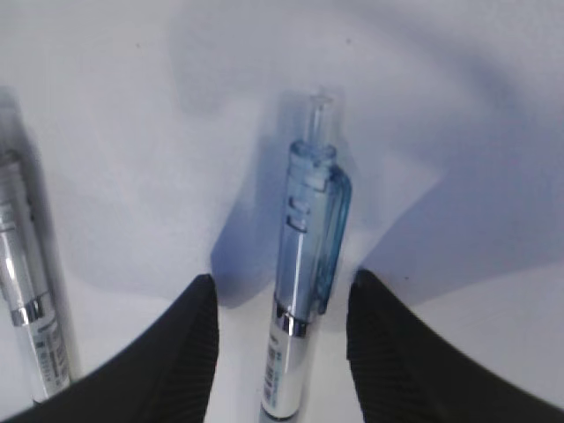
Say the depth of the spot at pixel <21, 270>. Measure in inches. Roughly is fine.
around 5in
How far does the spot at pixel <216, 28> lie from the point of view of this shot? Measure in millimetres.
around 94mm
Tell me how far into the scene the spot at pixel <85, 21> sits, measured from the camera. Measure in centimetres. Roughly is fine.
around 10cm
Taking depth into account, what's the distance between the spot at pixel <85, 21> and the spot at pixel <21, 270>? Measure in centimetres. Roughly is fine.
around 7cm
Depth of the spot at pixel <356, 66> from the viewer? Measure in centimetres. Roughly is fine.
around 9cm
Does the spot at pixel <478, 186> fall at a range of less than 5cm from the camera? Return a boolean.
false
